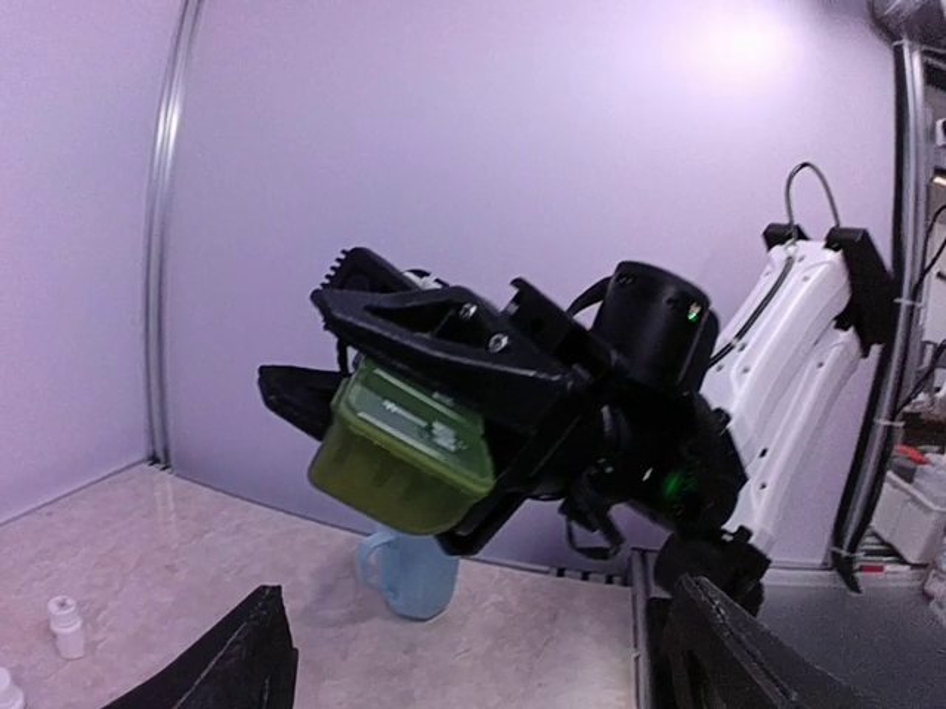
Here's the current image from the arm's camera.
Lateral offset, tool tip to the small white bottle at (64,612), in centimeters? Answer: 32.6 cm to the left
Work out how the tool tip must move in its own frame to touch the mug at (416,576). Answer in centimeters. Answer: 5.1 cm to the left, 27.3 cm down and 23.6 cm forward
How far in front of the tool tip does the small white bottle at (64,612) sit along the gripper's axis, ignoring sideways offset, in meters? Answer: approximately 0.109 m
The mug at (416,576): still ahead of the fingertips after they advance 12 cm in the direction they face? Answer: yes
